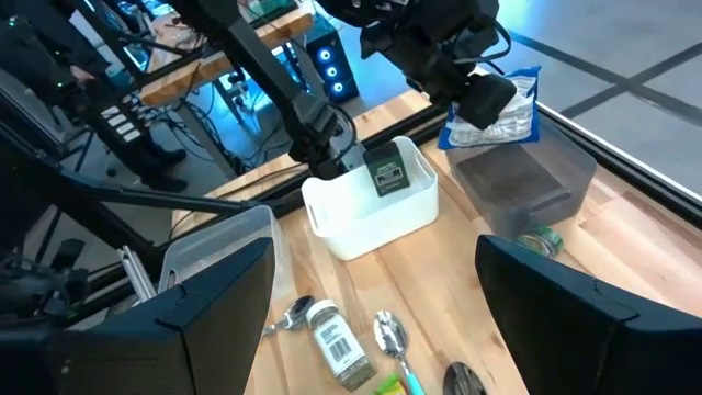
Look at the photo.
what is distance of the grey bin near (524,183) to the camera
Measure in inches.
It's about 21.3 in away.
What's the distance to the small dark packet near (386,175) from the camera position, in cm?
About 59.0 cm.
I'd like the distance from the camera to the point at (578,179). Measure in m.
Close to 0.445 m.
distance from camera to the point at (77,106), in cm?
I'd say 148.0 cm.
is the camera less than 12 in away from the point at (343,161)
no
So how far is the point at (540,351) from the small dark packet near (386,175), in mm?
Close to 517 mm.
